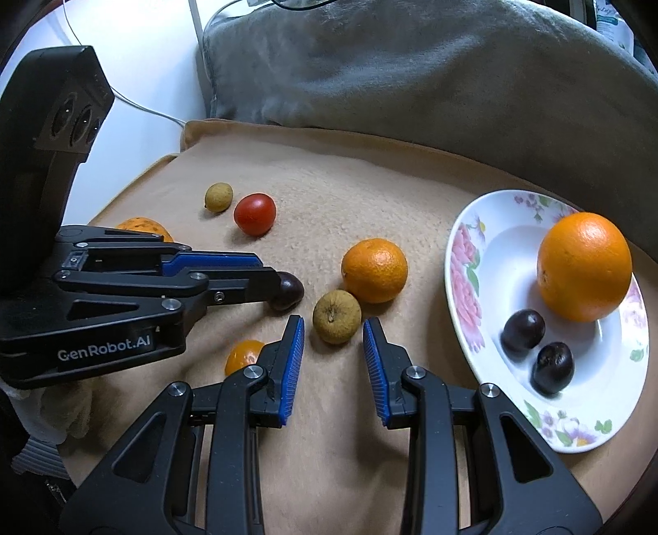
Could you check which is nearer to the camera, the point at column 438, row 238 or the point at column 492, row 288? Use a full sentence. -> The point at column 438, row 238 and the point at column 492, row 288 differ in depth, and the closer of them is the point at column 492, row 288.
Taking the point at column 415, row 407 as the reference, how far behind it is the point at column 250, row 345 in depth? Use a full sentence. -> With the point at column 415, row 407 set to zero depth, the point at column 250, row 345 sits at 0.052 m.
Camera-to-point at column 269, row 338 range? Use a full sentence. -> From the look of it, the point at column 269, row 338 is 0.136 m from the camera.
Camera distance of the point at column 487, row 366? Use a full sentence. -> The range from the camera to the point at column 487, row 366 is 0.085 m.
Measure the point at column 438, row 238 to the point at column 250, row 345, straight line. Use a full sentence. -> The actual distance between the point at column 438, row 238 and the point at column 250, row 345 is close to 0.137 m.
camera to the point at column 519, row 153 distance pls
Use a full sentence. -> From the lens, the point at column 519, row 153 is about 0.156 m away.
